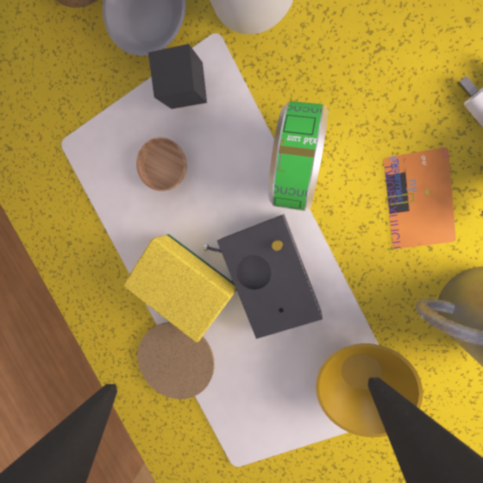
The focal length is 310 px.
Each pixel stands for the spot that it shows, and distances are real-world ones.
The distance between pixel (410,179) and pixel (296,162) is 13.3 centimetres.
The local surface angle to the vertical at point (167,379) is 90 degrees.
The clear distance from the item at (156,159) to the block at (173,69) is 3.0 centimetres.
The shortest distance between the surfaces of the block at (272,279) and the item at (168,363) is 6.0 centimetres.
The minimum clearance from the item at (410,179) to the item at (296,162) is 6.0 centimetres.
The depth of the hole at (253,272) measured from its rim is 1.0 centimetres.
